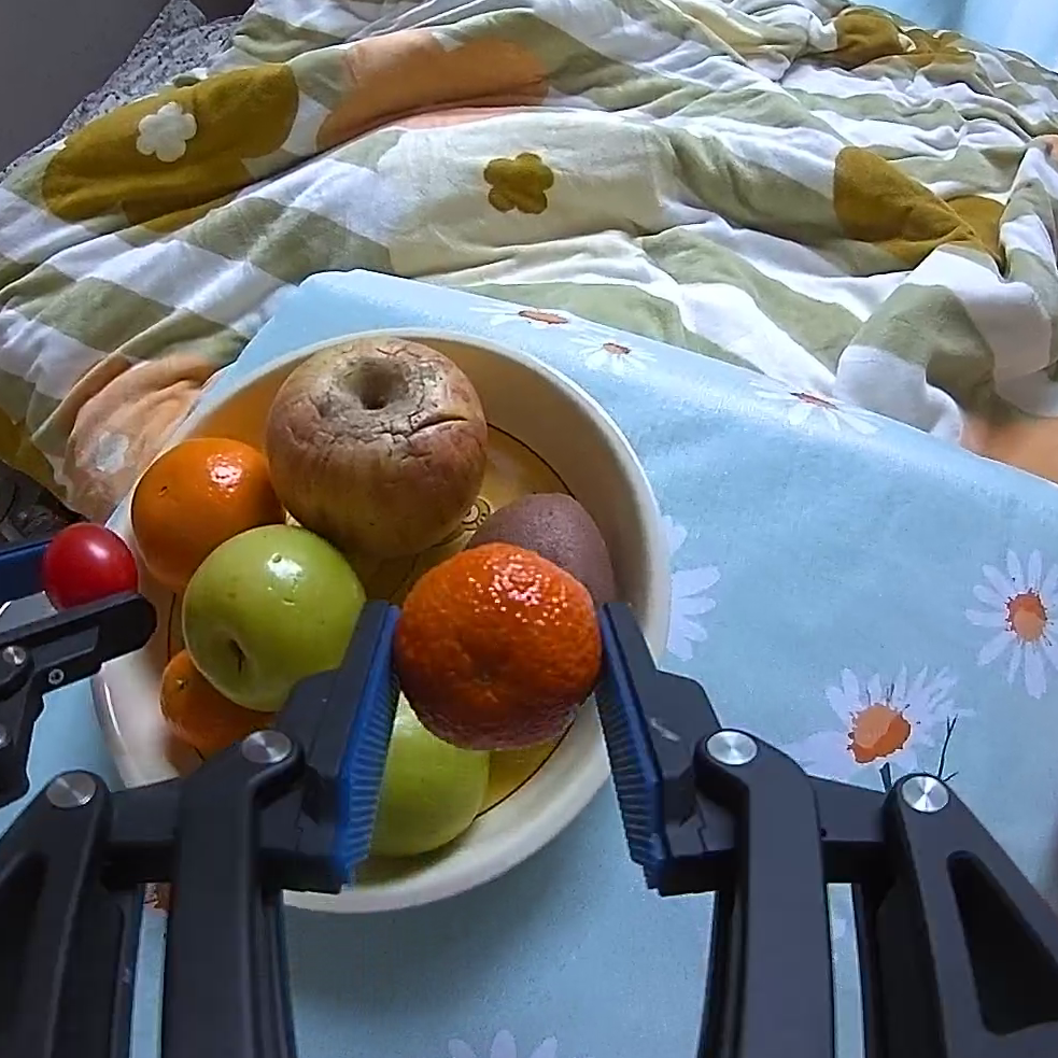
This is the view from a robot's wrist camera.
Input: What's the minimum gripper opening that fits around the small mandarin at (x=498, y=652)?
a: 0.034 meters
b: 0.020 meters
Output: a: 0.034 meters
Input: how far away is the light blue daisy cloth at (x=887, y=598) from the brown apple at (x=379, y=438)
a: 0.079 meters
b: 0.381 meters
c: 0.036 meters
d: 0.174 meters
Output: d: 0.174 meters
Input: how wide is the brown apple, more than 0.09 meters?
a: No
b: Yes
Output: a: No
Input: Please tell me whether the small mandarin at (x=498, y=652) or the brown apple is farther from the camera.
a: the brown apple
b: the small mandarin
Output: a: the brown apple
